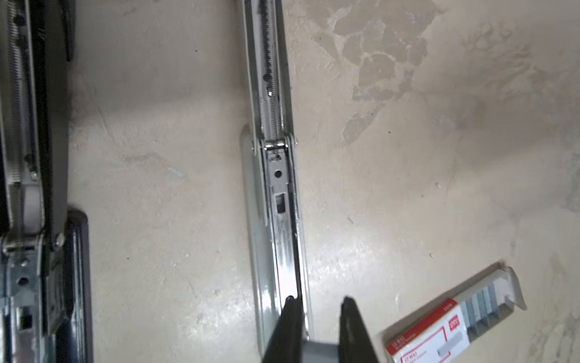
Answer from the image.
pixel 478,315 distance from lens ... 25cm
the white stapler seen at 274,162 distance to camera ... 17cm
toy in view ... no
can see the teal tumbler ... no
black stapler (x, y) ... 23,116
